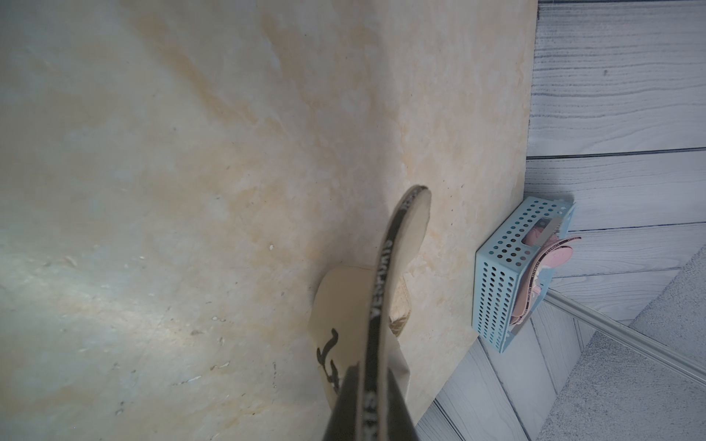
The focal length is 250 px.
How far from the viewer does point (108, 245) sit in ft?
0.419

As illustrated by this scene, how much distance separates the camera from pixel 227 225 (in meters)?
0.162

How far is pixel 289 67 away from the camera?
0.489ft

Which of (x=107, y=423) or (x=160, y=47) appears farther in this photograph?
(x=107, y=423)

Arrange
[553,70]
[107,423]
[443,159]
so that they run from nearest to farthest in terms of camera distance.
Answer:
[107,423] → [443,159] → [553,70]

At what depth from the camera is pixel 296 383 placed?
27.0 cm

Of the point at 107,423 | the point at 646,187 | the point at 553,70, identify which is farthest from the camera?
the point at 646,187

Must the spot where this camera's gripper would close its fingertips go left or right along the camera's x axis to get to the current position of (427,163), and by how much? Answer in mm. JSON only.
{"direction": "right", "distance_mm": 72}

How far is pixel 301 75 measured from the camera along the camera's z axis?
0.155 m

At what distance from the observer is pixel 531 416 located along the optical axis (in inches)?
23.98

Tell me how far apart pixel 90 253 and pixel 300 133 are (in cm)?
12.8

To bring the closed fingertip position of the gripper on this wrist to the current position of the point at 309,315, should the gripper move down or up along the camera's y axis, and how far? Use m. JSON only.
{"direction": "down", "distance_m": 0.025}

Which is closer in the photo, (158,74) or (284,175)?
(158,74)

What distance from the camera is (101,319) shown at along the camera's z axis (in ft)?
0.454

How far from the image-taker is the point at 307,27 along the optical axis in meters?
0.147

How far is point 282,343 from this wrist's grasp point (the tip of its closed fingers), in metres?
0.165

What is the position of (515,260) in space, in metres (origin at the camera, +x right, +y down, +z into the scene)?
(0.249, 0.039, 0.400)

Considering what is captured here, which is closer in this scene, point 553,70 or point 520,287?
point 553,70

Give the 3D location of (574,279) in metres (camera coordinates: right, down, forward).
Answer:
(0.525, 0.104, 0.608)

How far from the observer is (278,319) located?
0.220m

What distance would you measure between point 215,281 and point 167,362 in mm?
63

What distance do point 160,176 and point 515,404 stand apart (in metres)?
0.832

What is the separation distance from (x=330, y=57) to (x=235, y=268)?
0.150m

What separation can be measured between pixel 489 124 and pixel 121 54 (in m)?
0.347

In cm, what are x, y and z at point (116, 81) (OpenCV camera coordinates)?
(-10.8, -6.3, 10.8)

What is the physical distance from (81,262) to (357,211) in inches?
6.95

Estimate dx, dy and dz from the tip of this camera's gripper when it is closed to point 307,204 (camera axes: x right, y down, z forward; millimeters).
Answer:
(-42, -72, 99)
